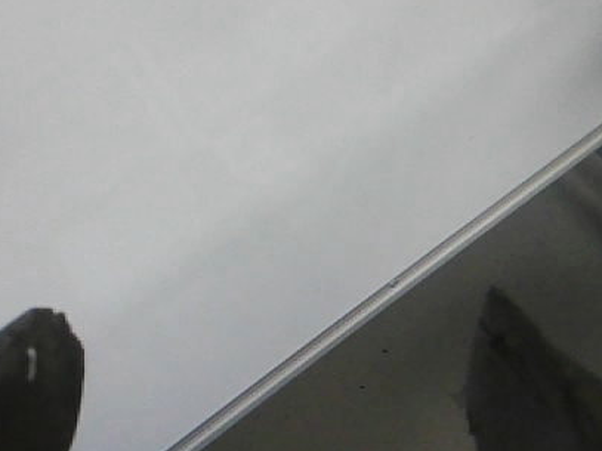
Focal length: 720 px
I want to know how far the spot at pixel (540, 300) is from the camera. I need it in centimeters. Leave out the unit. 120.0
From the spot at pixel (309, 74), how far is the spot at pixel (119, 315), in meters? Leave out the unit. 0.164
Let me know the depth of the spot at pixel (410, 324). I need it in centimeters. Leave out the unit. 117.9
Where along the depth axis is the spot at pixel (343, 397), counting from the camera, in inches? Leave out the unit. 44.6
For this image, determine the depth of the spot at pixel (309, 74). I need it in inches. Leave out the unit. 15.1
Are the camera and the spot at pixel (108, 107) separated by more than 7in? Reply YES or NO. YES
